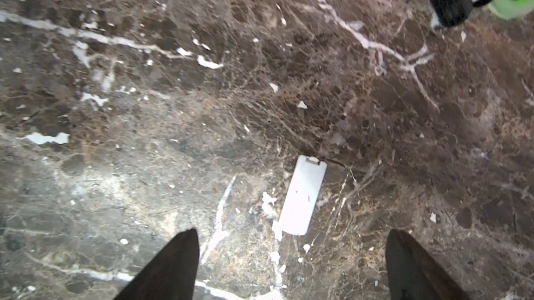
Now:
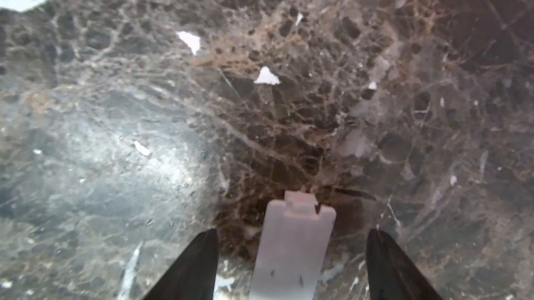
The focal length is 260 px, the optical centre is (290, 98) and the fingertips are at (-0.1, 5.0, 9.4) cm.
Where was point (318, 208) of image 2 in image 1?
[319, 162]
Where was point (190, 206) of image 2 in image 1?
[262, 158]
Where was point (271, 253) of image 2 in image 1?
[296, 181]
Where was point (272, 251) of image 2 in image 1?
[297, 180]
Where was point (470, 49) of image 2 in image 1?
[385, 104]
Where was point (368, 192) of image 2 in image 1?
[341, 162]
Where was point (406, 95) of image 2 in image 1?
[359, 120]
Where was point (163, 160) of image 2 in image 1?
[254, 135]
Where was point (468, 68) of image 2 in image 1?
[385, 112]
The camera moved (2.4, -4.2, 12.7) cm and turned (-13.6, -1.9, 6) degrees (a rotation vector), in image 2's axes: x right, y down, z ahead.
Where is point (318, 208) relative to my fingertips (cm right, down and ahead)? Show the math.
Same point in image 1: (319, 162)
Lens distortion: small
With the camera's turn undone = (319, 162) rotated by (13.6, 1.9, -6) degrees = (330, 96)
Disparity in y = 96 - 208 = -112 px
Pixels from centre = 96 - 98 = -2 px
Depth = (focal length * move down - pixels from centre * move ahead) / disparity = (260 * (-4.2) - (-2) * 12.7) / (-112) = (-1092 - (-25.4)) / (-112) = -1066.6 / (-112) = 9.5 cm
Right of the camera ~ 1.0 cm
Down from the camera ~ 3.7 cm
From the fingertips = (right, down, depth) - fingertips = (1.0, 3.7, 9.5) - (-0.1, 5.0, 9.4) = (1.1, -1.3, 0.1) cm
Would the fingertips close on that exact spot? maybe
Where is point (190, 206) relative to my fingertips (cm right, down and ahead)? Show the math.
Same point in image 1: (262, 158)
Lens distortion: small
With the camera's turn undone = (262, 158) rotated by (13.6, 1.9, -6) degrees = (274, 97)
Disparity in y = 97 - 206 = -109 px
Pixels from centre = 97 - 98 = -1 px
Depth = (focal length * move down - pixels from centre * move ahead) / disparity = (260 * (-4.2) - (-1) * 12.7) / (-109) = (-1092 - (-12.7)) / (-109) = -1079.3 / (-109) = 9.9 cm
Right of the camera ~ -3.8 cm
Down from the camera ~ 3.9 cm
From the fingertips = (right, down, depth) - fingertips = (-3.8, 3.9, 9.9) - (-0.1, 5.0, 9.4) = (-3.7, -1.1, 0.5) cm
Would the fingertips close on that exact spot? maybe
